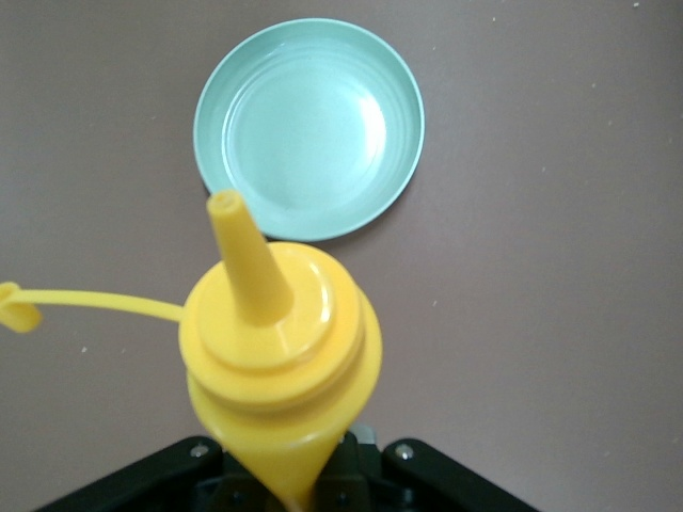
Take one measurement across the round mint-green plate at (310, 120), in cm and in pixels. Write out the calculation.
Actual span ≈ 19.7 cm
Edges: (223, 61), (399, 193)
Span in the image = sqrt((399 - 223)^2 + (193 - 61)^2) = 220 px
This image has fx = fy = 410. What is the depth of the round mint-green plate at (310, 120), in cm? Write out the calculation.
Depth = focal length * actual span / span in the image = 410 * 19.7 / 220 = 36.7 cm
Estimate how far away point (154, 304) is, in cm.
36.7
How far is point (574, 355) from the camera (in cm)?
33.7
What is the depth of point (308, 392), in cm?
9.2
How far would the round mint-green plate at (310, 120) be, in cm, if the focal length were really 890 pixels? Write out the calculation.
Depth = focal length * actual span / span in the image = 890 * 19.7 / 220 = 79.7 cm
